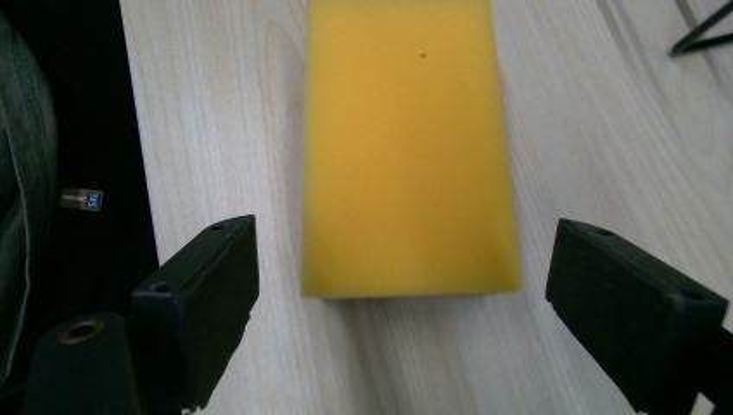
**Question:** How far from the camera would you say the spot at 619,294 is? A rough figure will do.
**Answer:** It's 7 centimeters away.

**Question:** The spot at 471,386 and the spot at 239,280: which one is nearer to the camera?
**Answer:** Going with the spot at 239,280.

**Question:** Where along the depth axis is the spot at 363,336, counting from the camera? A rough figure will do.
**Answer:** It's 15 centimeters away.

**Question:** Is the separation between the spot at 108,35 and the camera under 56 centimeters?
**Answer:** Yes

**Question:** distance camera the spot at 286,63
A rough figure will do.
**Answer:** Close to 17 centimeters.

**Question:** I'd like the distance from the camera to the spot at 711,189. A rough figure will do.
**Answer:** Maybe 16 centimeters.

